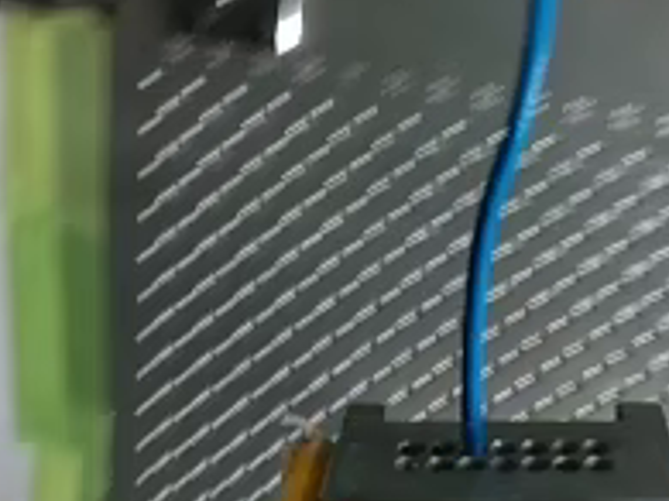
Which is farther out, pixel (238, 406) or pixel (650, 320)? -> pixel (238, 406)
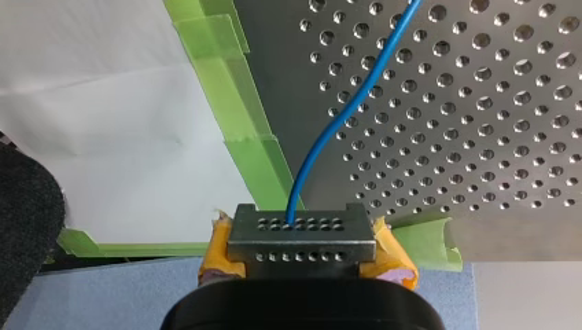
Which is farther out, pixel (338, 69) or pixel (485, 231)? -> pixel (485, 231)
